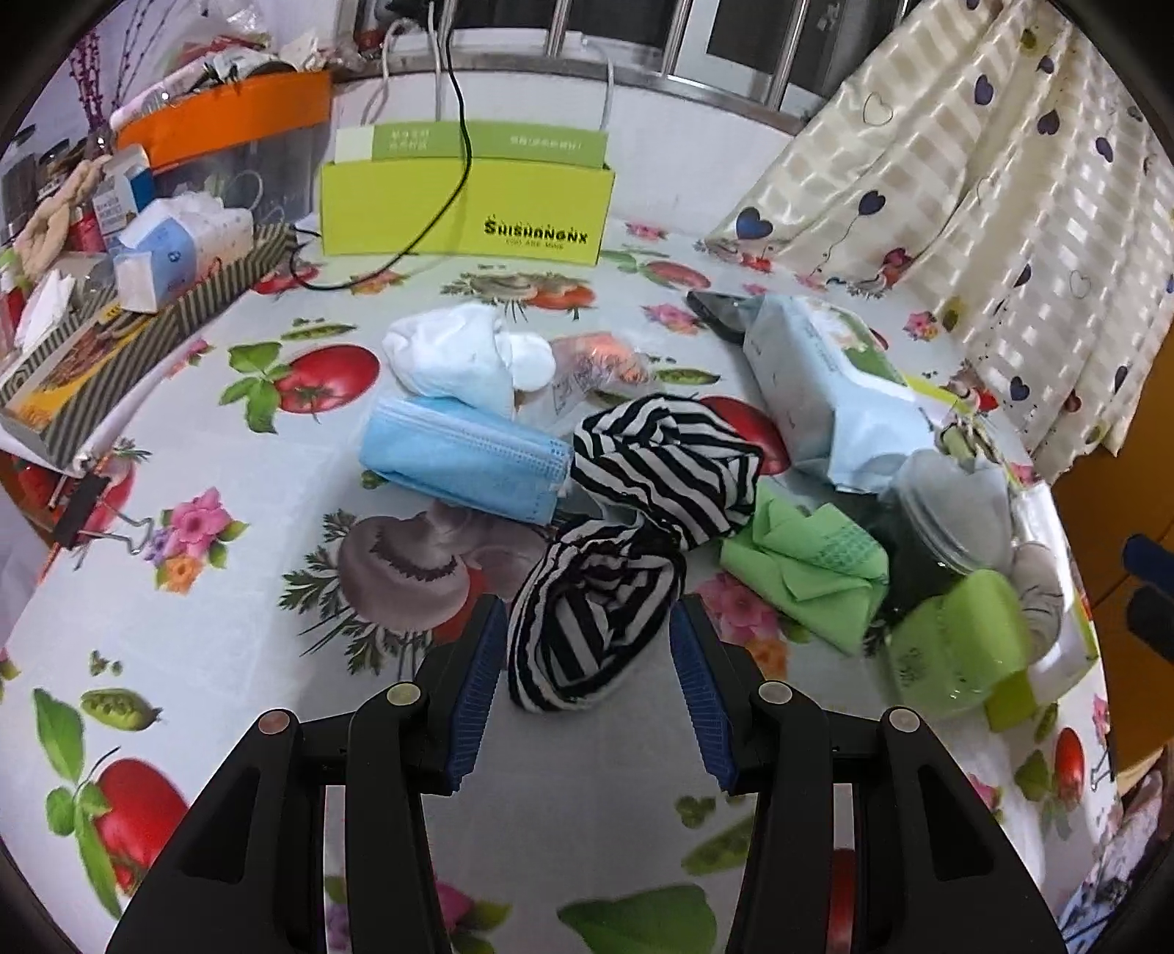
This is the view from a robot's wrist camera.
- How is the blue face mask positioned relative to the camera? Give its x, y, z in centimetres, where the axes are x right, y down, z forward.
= -5.0, -1.6, 17.0
